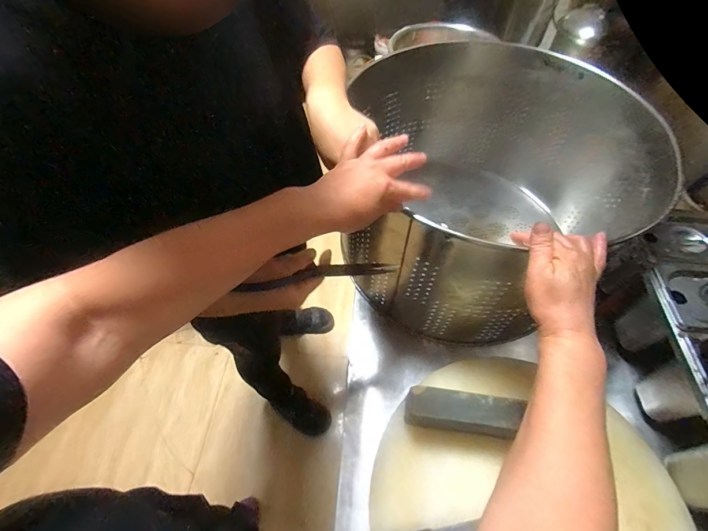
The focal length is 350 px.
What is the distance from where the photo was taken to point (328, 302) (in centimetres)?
159.5

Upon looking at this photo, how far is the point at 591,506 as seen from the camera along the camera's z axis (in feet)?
0.750

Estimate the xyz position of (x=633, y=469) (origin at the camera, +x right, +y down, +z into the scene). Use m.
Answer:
(0.386, 0.282, 0.483)

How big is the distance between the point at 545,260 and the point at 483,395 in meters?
0.230

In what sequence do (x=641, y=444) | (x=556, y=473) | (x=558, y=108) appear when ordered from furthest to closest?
(x=558, y=108) → (x=641, y=444) → (x=556, y=473)

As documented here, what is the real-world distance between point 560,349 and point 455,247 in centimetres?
25.8

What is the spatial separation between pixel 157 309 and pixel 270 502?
1264 mm

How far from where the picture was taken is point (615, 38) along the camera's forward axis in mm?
920

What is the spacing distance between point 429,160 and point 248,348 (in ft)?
3.260

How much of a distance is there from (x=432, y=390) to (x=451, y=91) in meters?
0.604

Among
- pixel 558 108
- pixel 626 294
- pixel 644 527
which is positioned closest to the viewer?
pixel 644 527

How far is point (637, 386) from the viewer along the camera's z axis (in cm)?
57.7

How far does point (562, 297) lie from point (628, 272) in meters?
0.401

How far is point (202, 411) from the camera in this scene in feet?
4.577

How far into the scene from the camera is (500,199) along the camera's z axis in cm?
87.0

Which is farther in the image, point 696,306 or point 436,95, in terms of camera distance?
point 436,95

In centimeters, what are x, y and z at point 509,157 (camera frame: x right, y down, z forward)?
(36.4, -25.2, 81.7)

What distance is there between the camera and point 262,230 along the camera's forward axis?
29.2cm

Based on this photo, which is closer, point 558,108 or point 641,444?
point 641,444

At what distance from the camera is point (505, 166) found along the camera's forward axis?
0.836 metres

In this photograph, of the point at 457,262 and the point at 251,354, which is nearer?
the point at 457,262

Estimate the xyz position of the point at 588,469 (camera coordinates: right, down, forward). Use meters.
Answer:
(0.161, 0.141, 0.241)

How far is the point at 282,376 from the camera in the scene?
4.596 feet
